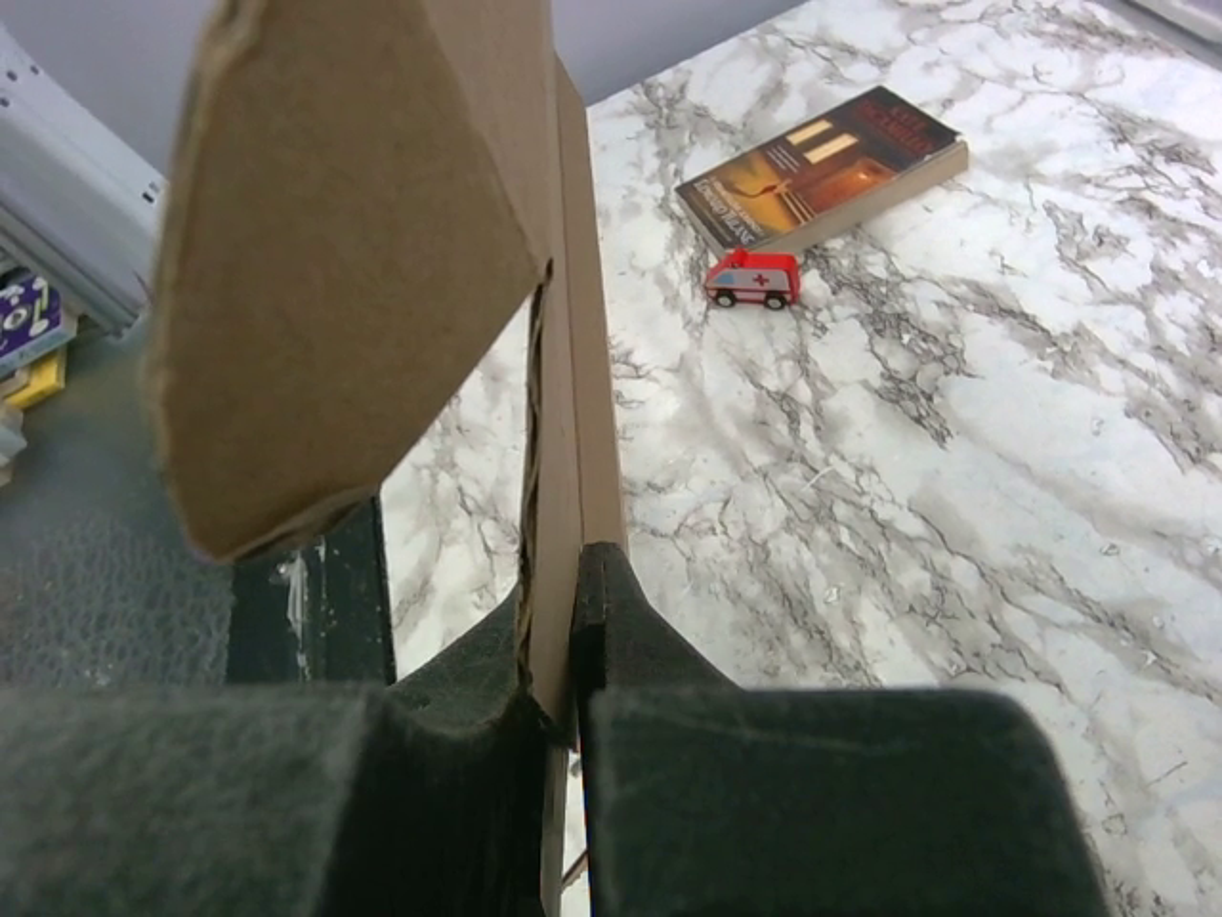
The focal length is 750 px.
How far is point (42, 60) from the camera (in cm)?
67.8
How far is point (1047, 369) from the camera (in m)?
0.459
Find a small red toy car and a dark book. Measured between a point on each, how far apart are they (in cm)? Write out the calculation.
Small red toy car: pixel (745, 276), depth ≈ 54.4 cm
Dark book: pixel (863, 157), depth ≈ 58.7 cm
Offset across the image ≈ 14.5 cm
Depth offset = 58.7 - 54.4 = 4.3 cm
Distance = √(offset across the image² + depth offset²) = √(14.5² + 4.3²) = 15.1 cm
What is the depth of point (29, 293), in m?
0.859
